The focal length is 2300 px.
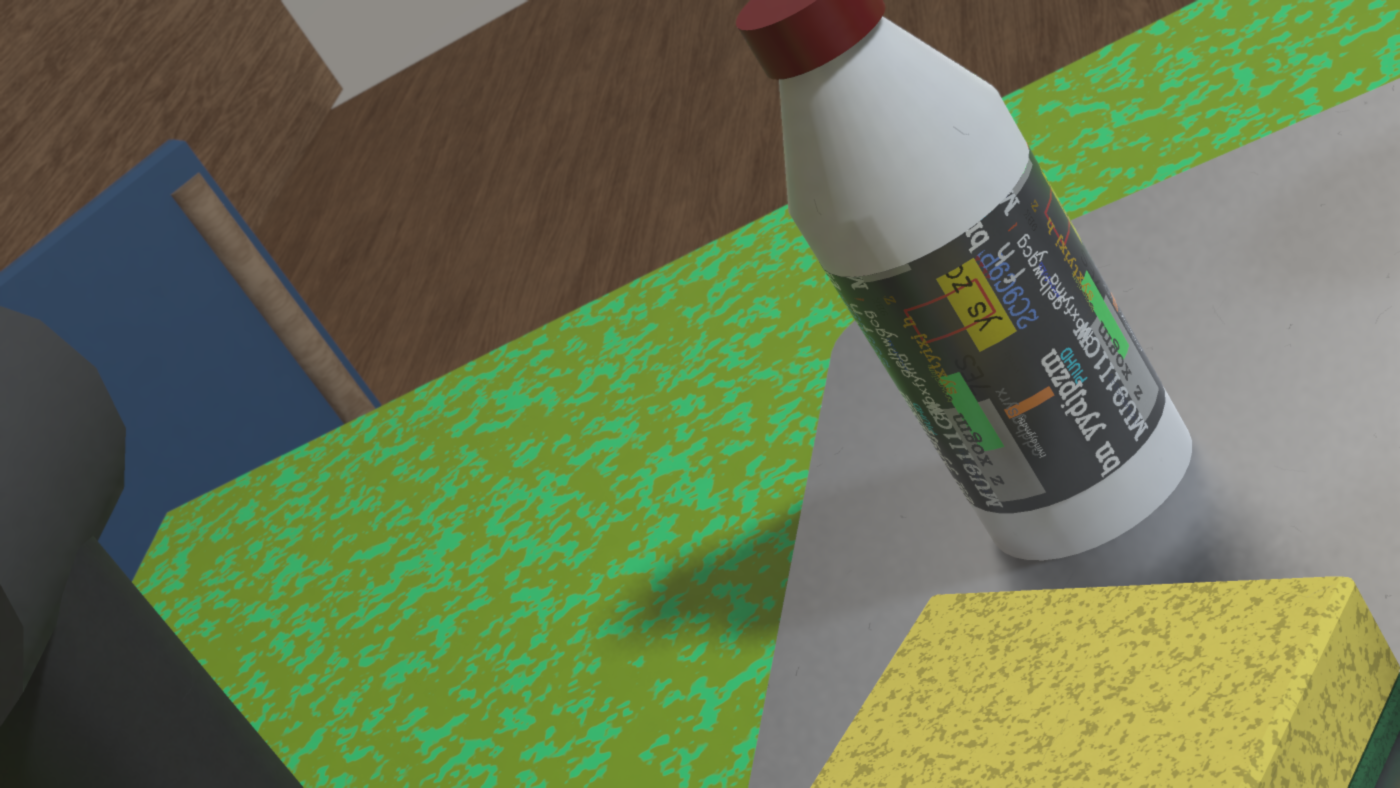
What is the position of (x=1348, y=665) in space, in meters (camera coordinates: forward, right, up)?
(0.417, 0.118, -0.049)

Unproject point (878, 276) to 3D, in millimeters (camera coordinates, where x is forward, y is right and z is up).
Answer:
(503, 39, 26)

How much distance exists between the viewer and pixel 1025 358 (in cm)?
50.9

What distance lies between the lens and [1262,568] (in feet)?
1.61

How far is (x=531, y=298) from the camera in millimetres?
3602

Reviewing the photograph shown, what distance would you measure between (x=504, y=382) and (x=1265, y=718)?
449 millimetres

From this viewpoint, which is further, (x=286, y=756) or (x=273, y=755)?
(x=286, y=756)

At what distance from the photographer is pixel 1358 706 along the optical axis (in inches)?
16.46

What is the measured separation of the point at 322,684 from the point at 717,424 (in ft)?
0.47

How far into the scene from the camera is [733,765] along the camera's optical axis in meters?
0.54

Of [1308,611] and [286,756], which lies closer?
[1308,611]

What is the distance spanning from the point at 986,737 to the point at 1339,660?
0.224 feet

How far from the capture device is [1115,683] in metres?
0.43

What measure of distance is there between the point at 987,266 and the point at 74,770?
0.22 meters

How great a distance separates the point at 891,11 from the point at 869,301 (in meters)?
3.33

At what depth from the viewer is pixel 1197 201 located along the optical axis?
2.101ft

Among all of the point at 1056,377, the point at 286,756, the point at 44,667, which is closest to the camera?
the point at 44,667

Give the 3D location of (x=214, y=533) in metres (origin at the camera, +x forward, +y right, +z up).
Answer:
(0.848, -0.179, -0.052)

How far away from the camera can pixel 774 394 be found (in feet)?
2.26

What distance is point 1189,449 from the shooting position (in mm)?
540

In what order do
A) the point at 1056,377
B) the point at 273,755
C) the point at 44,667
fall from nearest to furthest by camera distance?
the point at 44,667
the point at 273,755
the point at 1056,377

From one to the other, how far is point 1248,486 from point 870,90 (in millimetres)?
125
